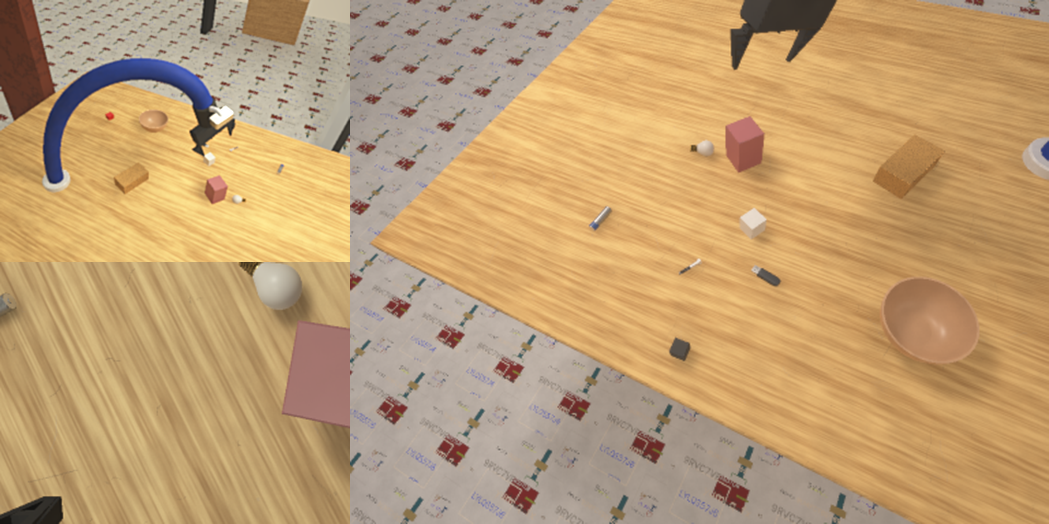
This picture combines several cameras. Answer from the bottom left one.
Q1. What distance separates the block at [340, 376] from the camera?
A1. About 10.8 in.

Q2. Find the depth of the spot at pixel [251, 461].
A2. About 15.0 in.

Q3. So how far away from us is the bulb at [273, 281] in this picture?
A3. About 13.2 in.

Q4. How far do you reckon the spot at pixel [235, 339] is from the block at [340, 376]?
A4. About 4.6 in.

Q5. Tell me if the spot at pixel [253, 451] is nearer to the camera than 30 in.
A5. Yes.

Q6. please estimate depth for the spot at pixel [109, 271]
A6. About 16.6 in.

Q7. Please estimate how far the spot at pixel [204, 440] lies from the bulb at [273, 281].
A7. About 5.0 in.

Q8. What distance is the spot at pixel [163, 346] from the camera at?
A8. About 16.0 in.

